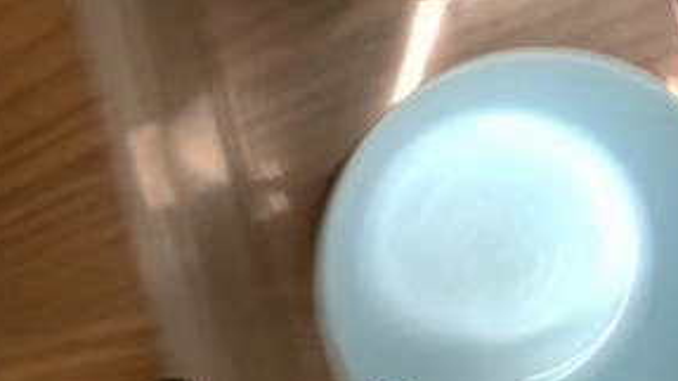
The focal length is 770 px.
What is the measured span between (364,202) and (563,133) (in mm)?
66

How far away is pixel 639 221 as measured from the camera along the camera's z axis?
0.245m

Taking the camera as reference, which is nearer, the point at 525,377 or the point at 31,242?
the point at 525,377

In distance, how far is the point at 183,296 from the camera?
27.2cm

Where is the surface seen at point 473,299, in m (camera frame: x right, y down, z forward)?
(0.042, 0.034, 0.251)

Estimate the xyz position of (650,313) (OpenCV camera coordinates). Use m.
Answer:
(0.095, 0.037, 0.242)

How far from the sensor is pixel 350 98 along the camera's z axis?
269 mm

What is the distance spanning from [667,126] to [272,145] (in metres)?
0.126

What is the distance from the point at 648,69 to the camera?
0.267 m

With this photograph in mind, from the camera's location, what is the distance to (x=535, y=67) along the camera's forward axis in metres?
0.208

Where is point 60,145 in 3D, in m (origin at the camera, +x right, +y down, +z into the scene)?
(-0.101, -0.016, 0.271)

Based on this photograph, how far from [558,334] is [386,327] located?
0.055 m

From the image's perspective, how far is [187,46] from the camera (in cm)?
27.0

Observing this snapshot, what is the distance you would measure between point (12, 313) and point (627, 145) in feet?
0.705

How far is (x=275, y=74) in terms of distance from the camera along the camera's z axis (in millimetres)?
269

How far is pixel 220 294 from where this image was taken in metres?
0.272

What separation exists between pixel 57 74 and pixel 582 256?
7.50 inches

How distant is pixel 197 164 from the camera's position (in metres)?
0.270

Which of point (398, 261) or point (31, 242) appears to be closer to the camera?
point (398, 261)

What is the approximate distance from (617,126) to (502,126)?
1.34 inches
